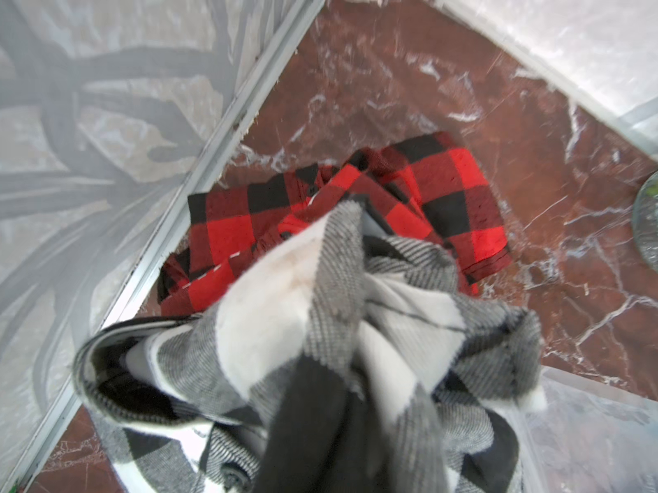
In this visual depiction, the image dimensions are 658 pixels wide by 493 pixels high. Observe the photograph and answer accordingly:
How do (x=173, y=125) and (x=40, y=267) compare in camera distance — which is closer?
(x=40, y=267)

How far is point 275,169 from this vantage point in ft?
0.953

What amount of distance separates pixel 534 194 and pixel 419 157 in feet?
0.492

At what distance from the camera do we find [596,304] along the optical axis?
11.42 inches

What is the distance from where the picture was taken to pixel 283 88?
29.0 centimetres

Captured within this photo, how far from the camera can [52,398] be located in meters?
0.335

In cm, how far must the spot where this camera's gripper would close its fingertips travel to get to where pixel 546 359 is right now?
31.1

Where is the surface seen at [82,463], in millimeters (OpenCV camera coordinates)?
(-246, 204, 290)

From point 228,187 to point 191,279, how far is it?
95 mm

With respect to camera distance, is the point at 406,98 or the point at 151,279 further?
the point at 151,279

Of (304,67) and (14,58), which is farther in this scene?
(304,67)

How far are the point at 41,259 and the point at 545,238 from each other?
47.0cm

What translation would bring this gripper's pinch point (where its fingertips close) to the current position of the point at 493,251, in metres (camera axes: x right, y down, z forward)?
(0.150, -0.046, 0.157)

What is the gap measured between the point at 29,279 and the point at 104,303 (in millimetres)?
104

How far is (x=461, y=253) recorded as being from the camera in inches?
10.10

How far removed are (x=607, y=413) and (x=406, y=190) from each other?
0.329m

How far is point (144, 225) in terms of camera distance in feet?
1.043

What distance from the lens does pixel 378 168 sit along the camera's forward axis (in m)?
0.246

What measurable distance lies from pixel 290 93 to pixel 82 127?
17.5 centimetres

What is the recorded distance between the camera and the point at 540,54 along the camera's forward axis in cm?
29.4

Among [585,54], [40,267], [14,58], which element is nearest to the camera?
[14,58]

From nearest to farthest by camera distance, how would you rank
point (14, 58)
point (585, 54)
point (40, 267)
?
point (14, 58) < point (40, 267) < point (585, 54)

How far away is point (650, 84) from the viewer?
264 millimetres

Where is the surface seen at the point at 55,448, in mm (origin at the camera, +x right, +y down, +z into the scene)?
(-272, 189, 290)

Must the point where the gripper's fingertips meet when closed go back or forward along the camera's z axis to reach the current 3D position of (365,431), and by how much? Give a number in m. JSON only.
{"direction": "back", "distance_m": 0.040}

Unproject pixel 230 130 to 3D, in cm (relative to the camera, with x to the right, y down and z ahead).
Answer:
(-11.6, -13.1, 33.6)

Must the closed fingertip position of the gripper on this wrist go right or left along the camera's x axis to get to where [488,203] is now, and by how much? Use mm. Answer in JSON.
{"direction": "right", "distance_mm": 144}
